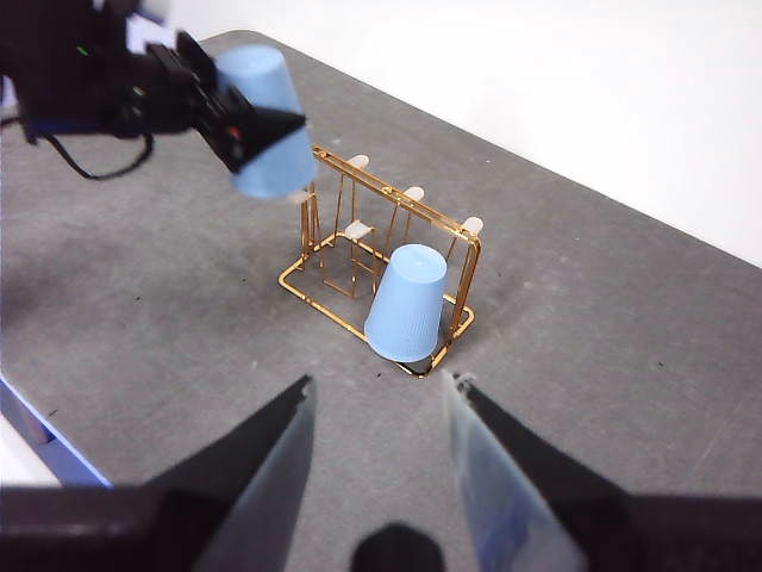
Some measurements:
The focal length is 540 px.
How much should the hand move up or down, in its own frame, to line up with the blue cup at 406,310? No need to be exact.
down: 0.14 meters

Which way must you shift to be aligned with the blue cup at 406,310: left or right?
right

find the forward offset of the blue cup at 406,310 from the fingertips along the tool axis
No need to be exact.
about 0.36 meters

